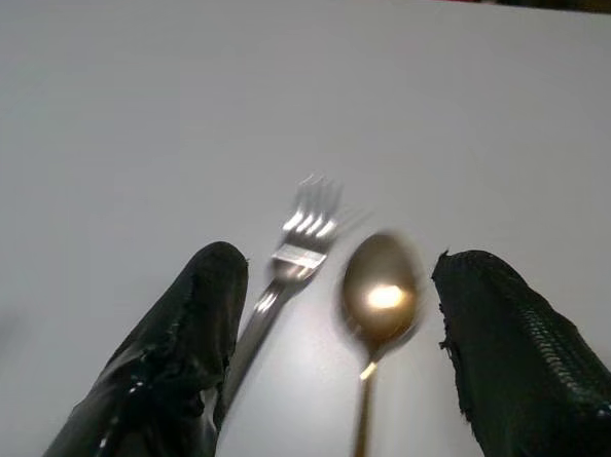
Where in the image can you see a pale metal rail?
No pale metal rail in view, so I can't say.
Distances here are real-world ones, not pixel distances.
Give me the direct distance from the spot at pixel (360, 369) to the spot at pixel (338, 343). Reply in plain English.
Approximately 0.6 inches.
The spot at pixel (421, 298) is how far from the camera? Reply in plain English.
It's roughly 7.6 inches from the lens.
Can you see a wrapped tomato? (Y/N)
N
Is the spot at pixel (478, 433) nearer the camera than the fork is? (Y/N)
Y
